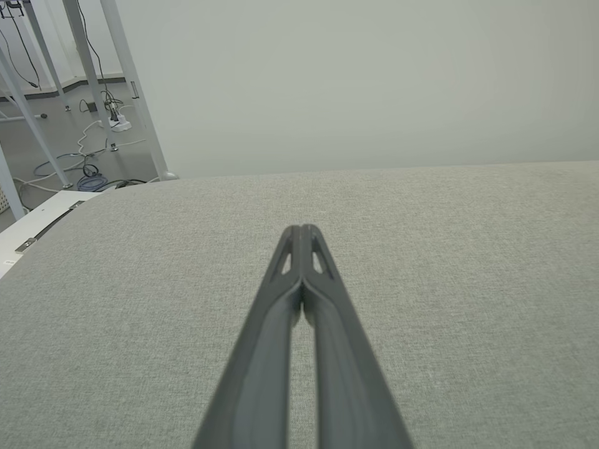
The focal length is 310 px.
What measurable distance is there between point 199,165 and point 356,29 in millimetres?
446

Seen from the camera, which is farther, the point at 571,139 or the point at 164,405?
the point at 571,139

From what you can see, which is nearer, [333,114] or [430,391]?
[430,391]

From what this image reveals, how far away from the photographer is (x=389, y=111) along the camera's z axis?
0.629 metres

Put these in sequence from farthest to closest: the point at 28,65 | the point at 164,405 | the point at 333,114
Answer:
the point at 28,65
the point at 333,114
the point at 164,405

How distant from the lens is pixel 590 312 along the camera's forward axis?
245mm

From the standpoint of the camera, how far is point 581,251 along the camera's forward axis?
0.296 metres

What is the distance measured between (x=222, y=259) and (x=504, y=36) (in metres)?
0.630

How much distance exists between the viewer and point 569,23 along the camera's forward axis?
519mm

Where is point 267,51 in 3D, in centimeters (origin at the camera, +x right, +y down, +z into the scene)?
(-6.0, -32.9, 56.1)

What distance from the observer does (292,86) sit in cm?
60.0

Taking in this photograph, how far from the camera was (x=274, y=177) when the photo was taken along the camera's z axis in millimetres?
465

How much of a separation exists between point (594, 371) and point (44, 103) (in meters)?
3.292

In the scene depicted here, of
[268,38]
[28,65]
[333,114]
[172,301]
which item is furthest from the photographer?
[28,65]

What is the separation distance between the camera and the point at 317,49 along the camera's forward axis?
21.98 inches

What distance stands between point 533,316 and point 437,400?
0.368ft

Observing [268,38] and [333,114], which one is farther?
[333,114]

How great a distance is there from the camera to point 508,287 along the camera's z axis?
10.47 inches

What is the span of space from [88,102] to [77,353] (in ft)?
8.769

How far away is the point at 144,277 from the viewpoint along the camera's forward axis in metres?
0.298

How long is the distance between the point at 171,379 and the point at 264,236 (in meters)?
0.161

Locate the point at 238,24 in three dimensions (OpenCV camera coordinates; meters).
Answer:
(-0.111, -0.366, 0.533)

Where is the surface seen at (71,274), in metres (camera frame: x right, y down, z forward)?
(-0.243, 0.054, 0.312)
